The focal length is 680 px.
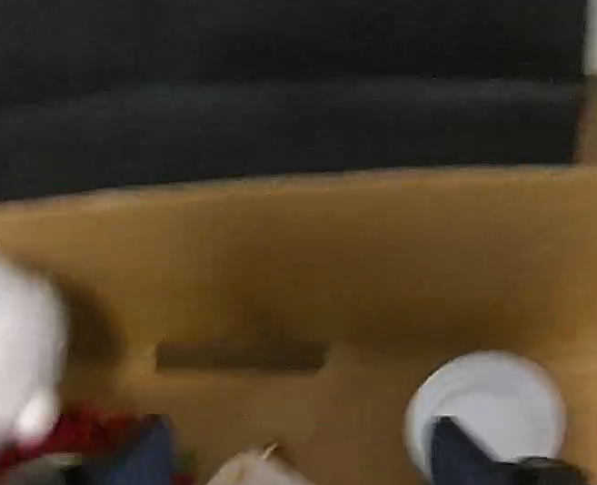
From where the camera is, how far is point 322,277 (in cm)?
18.7

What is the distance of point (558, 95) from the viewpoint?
0.189m

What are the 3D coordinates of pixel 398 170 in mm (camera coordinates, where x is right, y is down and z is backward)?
(33, -24, -224)

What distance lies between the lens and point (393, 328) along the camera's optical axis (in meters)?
0.200

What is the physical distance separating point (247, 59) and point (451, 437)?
0.443 feet

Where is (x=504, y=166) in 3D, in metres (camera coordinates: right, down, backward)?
(0.067, -0.025, -0.212)

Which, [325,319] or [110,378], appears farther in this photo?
[110,378]

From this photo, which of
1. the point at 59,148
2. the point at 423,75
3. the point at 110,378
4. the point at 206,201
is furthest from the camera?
the point at 59,148

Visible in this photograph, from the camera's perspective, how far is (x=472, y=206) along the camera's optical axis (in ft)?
0.540

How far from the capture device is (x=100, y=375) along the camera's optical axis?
0.736 ft

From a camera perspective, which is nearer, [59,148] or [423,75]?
[423,75]

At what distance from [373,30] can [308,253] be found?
0.222 ft

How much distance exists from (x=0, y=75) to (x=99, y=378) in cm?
11.6

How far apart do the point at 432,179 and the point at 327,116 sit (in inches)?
2.51

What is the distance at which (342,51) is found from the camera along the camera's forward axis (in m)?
0.197

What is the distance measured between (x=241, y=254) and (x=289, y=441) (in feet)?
0.194

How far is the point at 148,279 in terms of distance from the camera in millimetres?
194

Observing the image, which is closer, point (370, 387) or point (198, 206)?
point (198, 206)

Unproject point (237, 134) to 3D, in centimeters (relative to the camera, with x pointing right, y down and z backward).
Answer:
(-2.1, -3.7, -22.8)

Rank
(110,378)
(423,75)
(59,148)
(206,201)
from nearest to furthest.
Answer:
(206,201) → (423,75) → (110,378) → (59,148)

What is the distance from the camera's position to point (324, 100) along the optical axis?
211mm

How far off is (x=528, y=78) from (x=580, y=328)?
7.7 centimetres

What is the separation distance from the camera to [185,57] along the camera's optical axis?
210 mm
